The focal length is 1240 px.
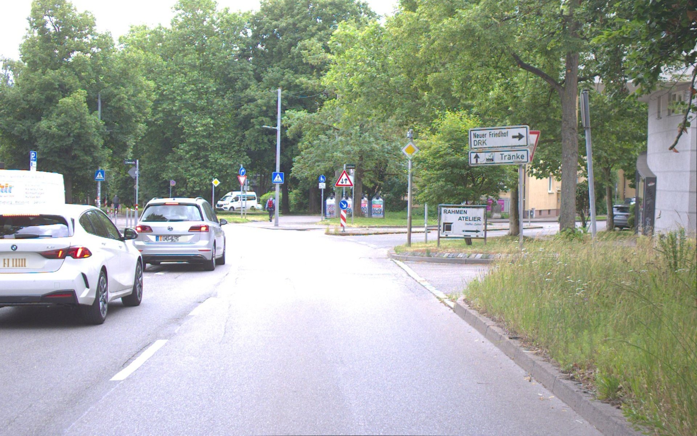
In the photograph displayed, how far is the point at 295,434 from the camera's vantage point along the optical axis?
8285 millimetres

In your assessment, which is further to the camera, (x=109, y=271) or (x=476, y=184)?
(x=476, y=184)

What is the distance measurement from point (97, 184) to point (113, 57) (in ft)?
25.0

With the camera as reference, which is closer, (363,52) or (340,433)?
(340,433)

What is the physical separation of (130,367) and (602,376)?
14.5ft

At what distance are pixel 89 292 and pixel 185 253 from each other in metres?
11.6

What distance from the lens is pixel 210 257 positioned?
2602cm

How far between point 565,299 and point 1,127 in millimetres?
61566

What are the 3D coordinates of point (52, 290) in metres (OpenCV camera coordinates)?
(-3.34, 0.86, 14.14)

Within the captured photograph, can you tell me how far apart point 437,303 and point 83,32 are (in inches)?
2201

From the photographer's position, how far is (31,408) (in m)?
9.32

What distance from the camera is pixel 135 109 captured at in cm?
7101

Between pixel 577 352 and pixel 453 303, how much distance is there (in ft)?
25.9

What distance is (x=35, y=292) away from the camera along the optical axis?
14.1 metres

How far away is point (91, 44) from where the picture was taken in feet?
233

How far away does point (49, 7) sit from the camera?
2814 inches

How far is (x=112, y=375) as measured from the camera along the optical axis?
11.1 metres

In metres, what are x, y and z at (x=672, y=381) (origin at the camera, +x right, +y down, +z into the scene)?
(1.94, 0.99, 7.40)

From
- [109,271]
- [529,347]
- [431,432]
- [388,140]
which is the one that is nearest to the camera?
[431,432]

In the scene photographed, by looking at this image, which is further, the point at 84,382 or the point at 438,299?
the point at 438,299

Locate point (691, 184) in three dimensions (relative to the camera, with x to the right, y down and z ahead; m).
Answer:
(10.06, -0.84, 36.20)

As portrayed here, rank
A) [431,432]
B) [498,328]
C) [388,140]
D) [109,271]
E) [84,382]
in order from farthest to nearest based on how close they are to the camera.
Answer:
[388,140] > [109,271] > [498,328] > [84,382] > [431,432]

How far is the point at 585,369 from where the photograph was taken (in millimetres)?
10020
